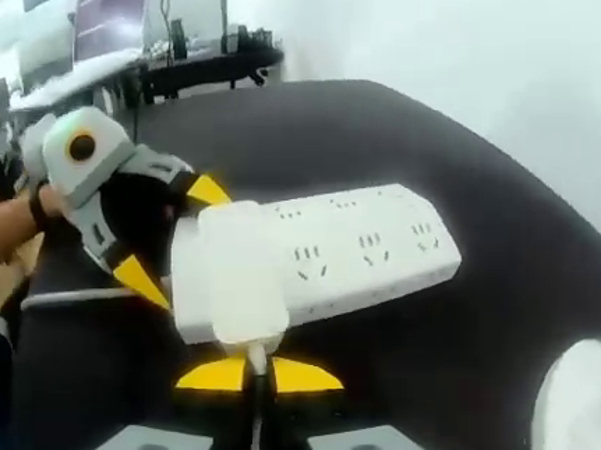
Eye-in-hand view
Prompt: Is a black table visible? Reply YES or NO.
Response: YES.

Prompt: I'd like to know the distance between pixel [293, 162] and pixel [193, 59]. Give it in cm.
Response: 110.4cm.

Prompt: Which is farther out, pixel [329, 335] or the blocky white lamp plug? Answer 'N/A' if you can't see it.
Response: Pixel [329, 335].

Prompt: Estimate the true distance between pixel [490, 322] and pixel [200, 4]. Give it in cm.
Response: 269.2cm.

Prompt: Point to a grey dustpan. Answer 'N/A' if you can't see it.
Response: N/A

